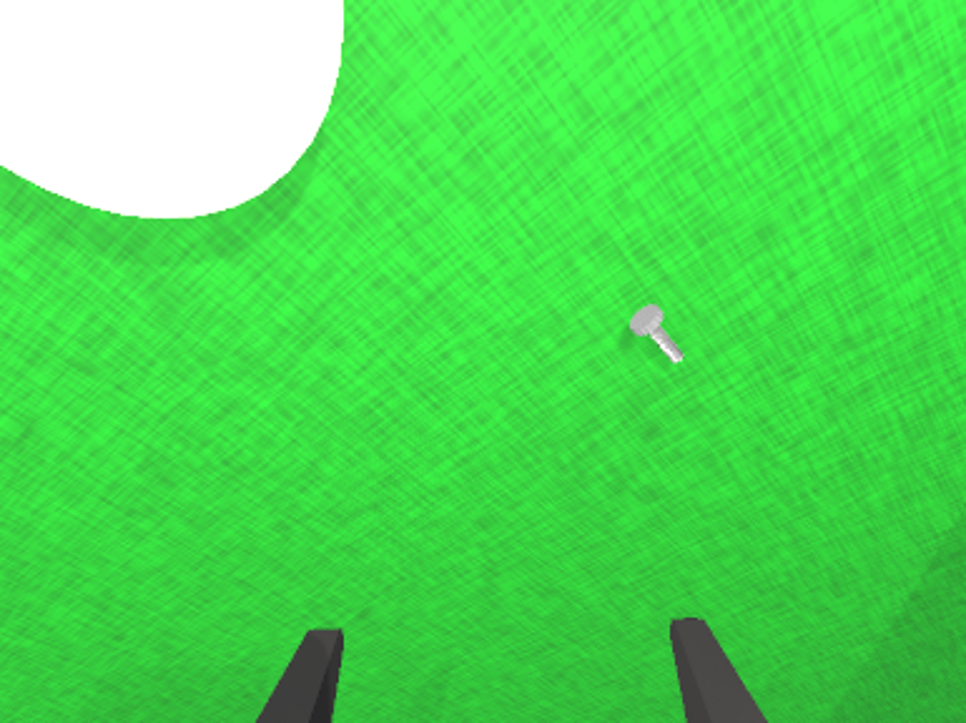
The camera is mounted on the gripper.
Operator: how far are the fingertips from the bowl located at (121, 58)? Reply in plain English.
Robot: The gap between the jaw tips and the bowl located at (121, 58) is about 21.9 cm.
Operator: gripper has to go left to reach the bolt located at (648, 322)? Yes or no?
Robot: no
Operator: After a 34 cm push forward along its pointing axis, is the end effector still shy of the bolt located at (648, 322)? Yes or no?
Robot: no
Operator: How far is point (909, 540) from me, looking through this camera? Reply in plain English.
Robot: Judging by eye, point (909, 540) is 37.3 cm from the camera.
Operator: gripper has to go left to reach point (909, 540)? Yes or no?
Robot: no
